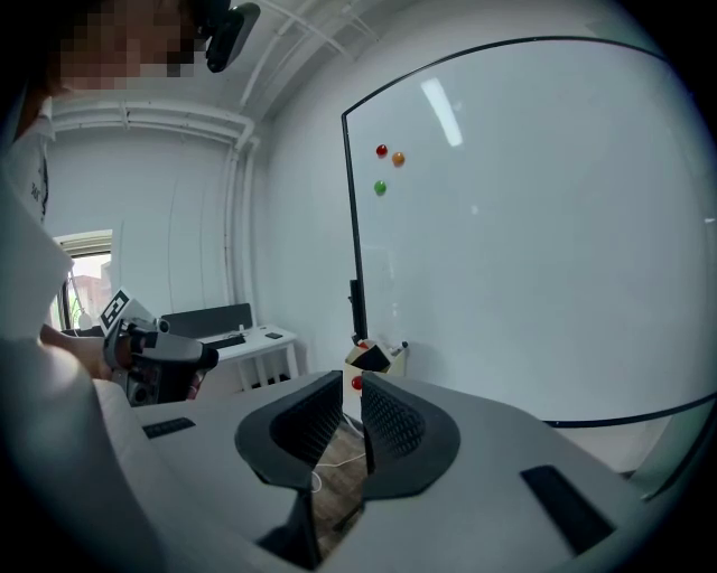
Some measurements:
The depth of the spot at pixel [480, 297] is 277 mm.
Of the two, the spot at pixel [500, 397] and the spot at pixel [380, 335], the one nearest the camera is the spot at pixel [500, 397].
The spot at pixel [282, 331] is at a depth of 1344 mm.
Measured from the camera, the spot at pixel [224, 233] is 1365 mm away.
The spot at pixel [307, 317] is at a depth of 1319 mm.
